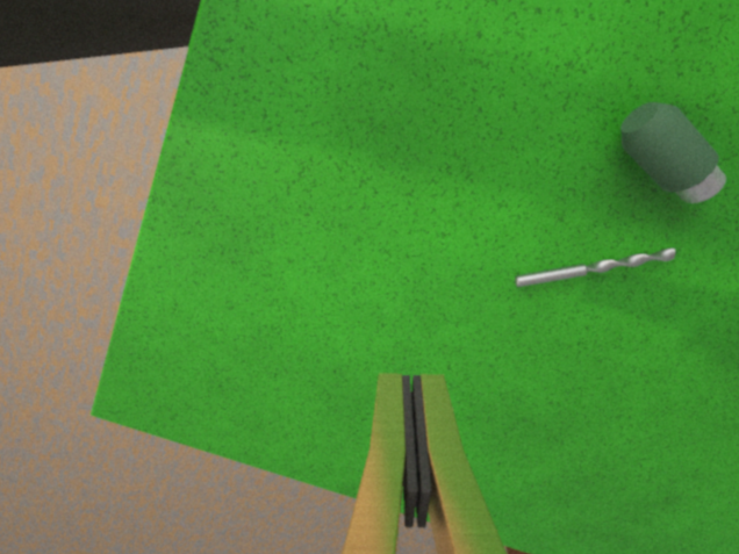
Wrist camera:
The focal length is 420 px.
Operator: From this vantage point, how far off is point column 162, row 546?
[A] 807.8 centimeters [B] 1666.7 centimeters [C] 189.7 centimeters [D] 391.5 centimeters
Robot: [C] 189.7 centimeters
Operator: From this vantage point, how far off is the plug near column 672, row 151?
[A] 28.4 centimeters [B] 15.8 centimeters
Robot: [B] 15.8 centimeters
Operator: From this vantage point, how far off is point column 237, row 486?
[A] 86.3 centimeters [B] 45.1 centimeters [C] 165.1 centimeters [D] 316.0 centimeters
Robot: [C] 165.1 centimeters
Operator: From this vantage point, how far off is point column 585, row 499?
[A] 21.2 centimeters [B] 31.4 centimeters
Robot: [B] 31.4 centimeters
